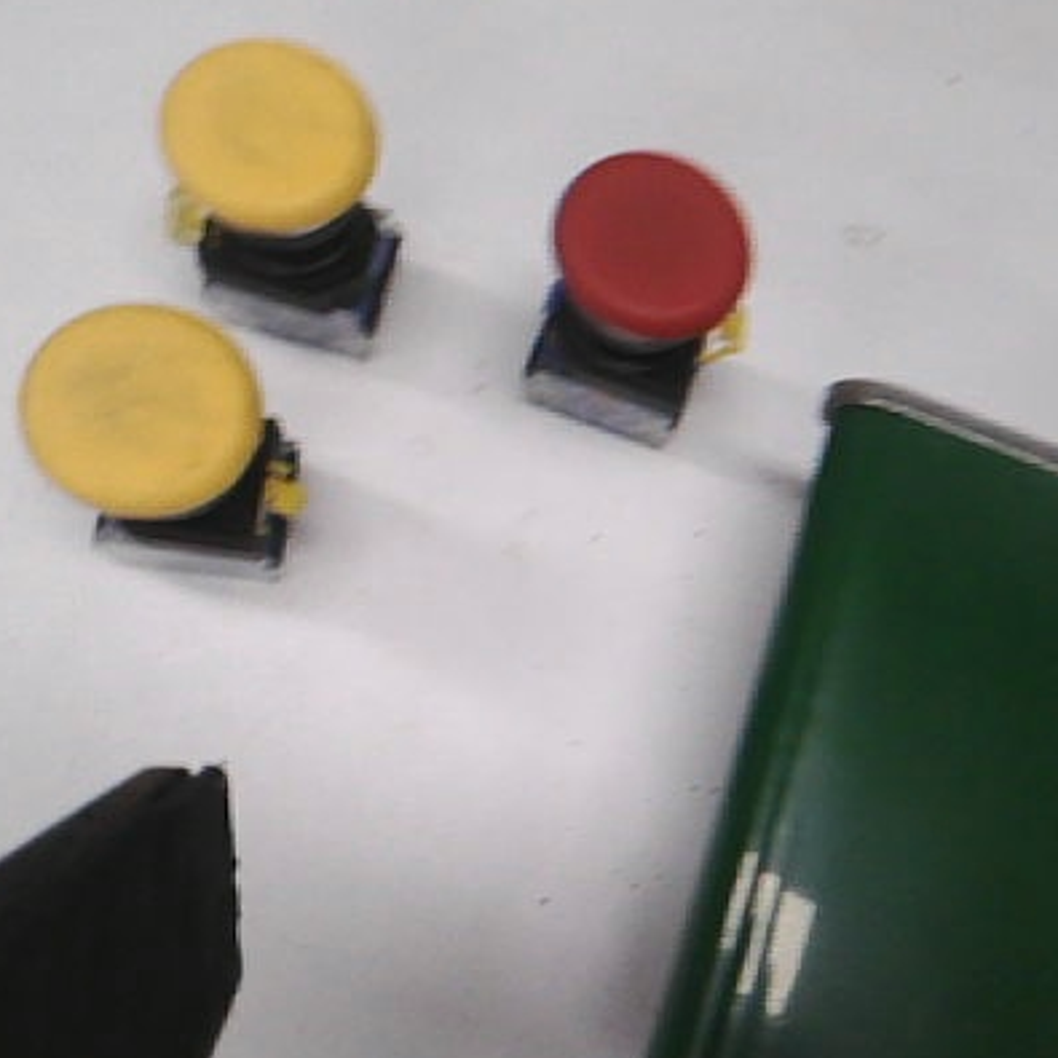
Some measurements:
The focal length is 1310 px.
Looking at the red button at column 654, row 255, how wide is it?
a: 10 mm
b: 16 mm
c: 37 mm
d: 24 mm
c
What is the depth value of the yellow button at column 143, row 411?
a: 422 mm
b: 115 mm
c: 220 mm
c
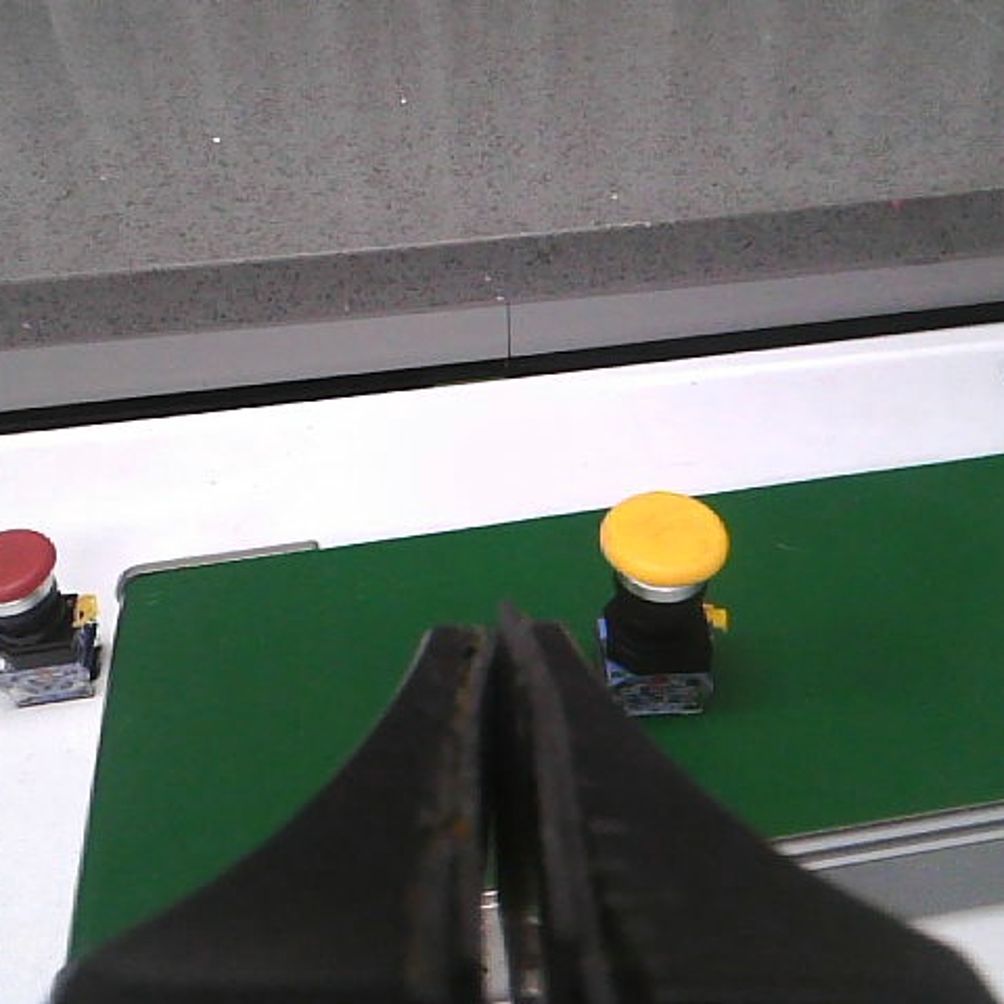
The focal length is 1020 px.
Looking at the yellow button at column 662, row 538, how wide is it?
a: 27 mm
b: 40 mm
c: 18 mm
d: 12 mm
b
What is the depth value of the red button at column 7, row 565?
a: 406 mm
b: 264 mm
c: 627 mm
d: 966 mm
a
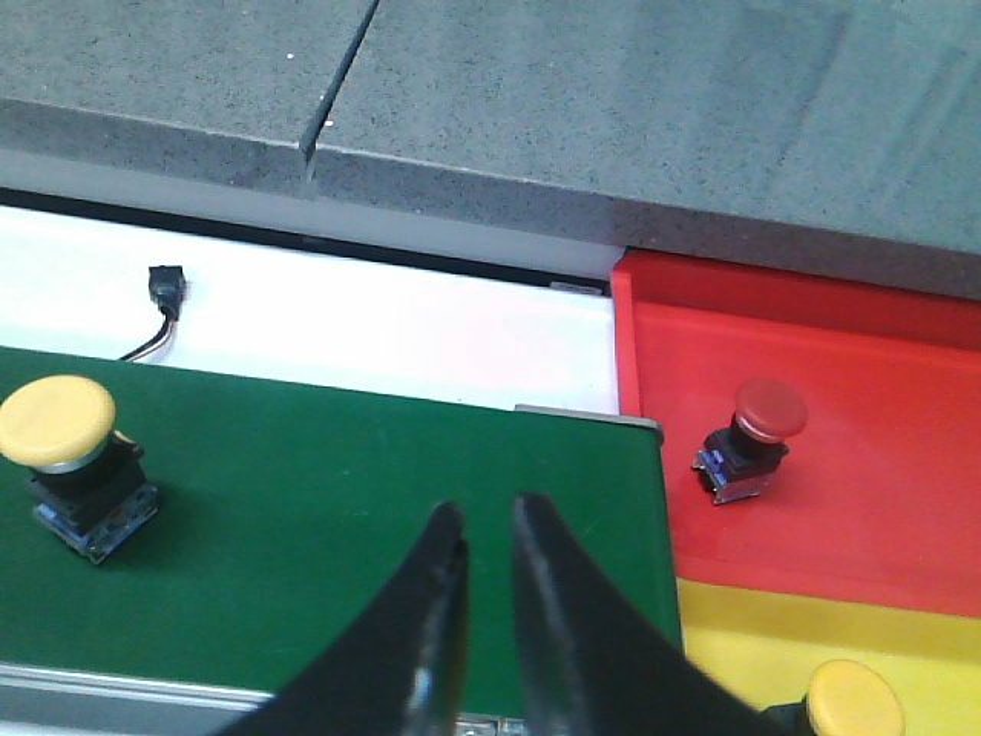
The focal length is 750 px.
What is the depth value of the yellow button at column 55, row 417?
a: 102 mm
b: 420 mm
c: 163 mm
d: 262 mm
d
